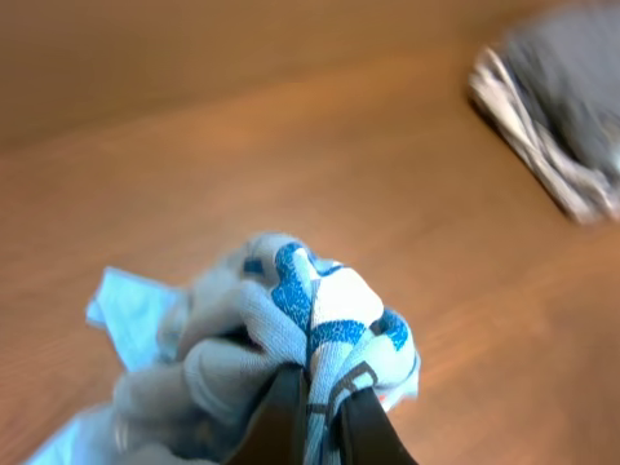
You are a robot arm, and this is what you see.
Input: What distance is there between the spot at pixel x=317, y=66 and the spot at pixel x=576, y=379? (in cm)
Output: 50.4 centimetres
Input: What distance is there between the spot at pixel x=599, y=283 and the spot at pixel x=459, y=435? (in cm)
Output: 29.0 centimetres
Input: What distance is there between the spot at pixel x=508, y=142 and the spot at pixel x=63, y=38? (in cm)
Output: 55.4 centimetres
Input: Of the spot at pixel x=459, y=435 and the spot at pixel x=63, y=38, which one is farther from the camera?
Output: the spot at pixel x=459, y=435
